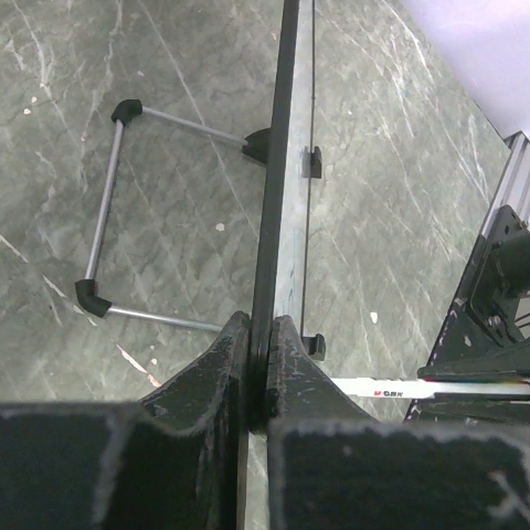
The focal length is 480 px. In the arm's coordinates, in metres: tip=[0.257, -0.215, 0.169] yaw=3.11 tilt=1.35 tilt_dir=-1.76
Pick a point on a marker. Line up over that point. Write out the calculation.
Marker: pixel (481, 391)
Spot straight below the gripper: (114, 391)
Error right in the picture ≈ 0.136 m
Error up in the picture ≈ -0.006 m
Picture right, in the arm's axes = (cos(yaw), sin(yaw)) = (cos(3.11), sin(3.11)) = (-1.000, 0.032)
Picture up, in the arm's axes = (-sin(yaw), cos(yaw)) = (-0.032, -1.000)
Move = error right · picture right + error up · picture up = 0.136 · (-1.000, 0.032) + (-0.006) · (-0.032, -1.000) = (-0.136, 0.010) m
Target = tip + move = (0.257, -0.215) + (-0.136, 0.010) = (0.121, -0.205) m
Length of the move = √((-0.136)² + 0.010²) = 0.136 m
Lined up to begin with (within 0.02 m)? 0.136 ≥ 0.02, so no
